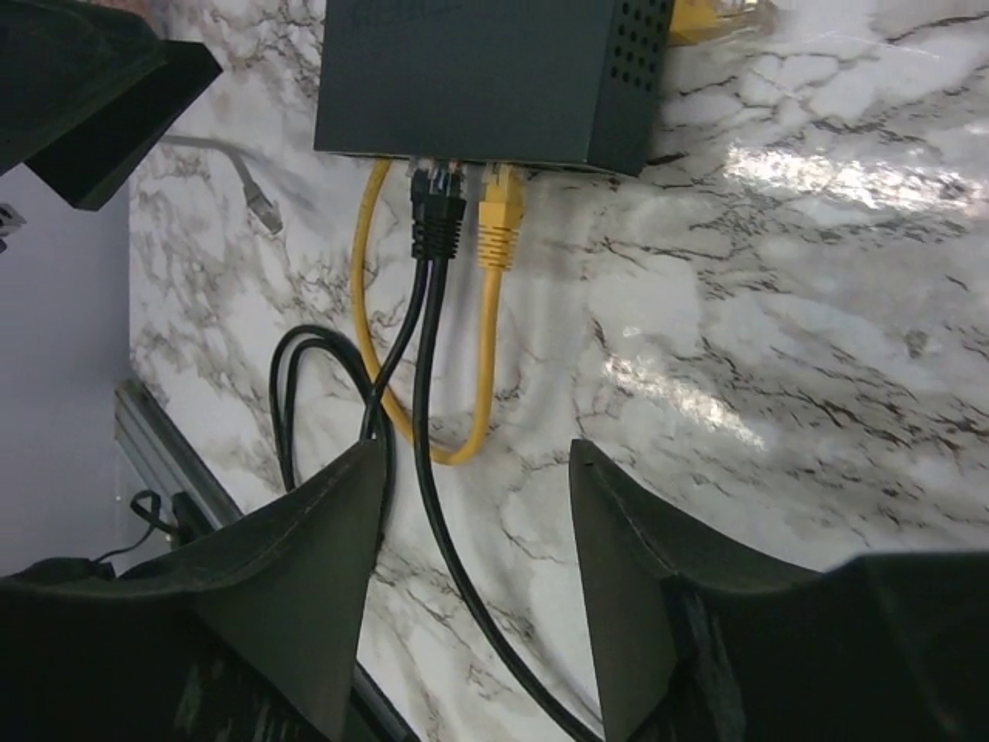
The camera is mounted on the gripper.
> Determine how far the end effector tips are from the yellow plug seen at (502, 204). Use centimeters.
About 8.5 centimeters from the yellow plug seen at (502, 204).
